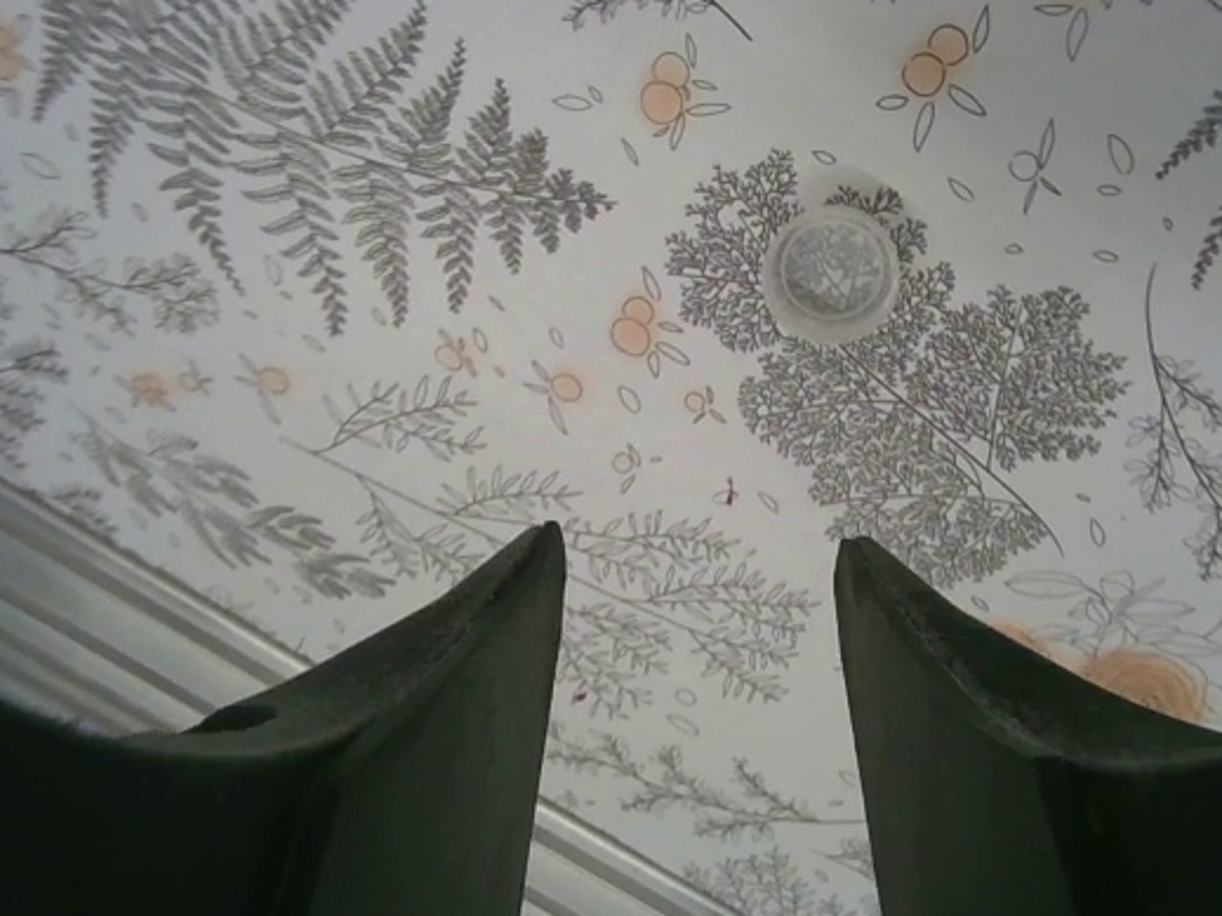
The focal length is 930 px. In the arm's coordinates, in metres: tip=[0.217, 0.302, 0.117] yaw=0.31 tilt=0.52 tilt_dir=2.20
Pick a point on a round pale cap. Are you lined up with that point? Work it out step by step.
Round pale cap: at (834, 271)
Going straight down, the gripper lands at: (773, 362)
Offset right in the picture ≈ 0.014 m
Offset up in the picture ≈ 0.025 m
Picture right, in the arm's axes = (cos(yaw), sin(yaw)) = (cos(0.31), sin(0.31)) = (0.952, 0.305)
Picture up, in the arm's axes = (-sin(yaw), cos(yaw)) = (-0.305, 0.952)
Move = offset right × picture right + offset up × picture up = 0.014 × (0.952, 0.305) + 0.025 × (-0.305, 0.952) = (0.006, 0.028) m
New position = tip + move = (0.217, 0.302) + (0.006, 0.028) = (0.223, 0.330) m
Distance to move = √(0.006² + 0.028²) = 0.029 m
Lined up (within 0.02 m)? 0.029 ≥ 0.02, so no
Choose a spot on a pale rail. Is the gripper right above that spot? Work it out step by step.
Pale rail: at (93, 601)
Going straight down, the gripper lands at: (773, 362)
Offset right in the picture ≈ -0.232 m
Offset up in the picture ≈ -0.099 m
Picture right, in the arm's axes = (cos(yaw), sin(yaw)) = (cos(0.31), sin(0.31)) = (0.952, 0.305)
Picture up, in the arm's axes = (-sin(yaw), cos(yaw)) = (-0.305, 0.952)
Move = offset right × picture right + offset up × picture up = -0.232 × (0.952, 0.305) + (-0.099) × (-0.305, 0.952) = (-0.191, -0.165) m
New position = tip + move = (0.217, 0.302) + (-0.191, -0.165) = (0.026, 0.137) m
Distance to move = √((-0.191)² + (-0.165)²) = 0.252 m
Lined up (within 0.02 m)? 0.252 ≥ 0.02, so no
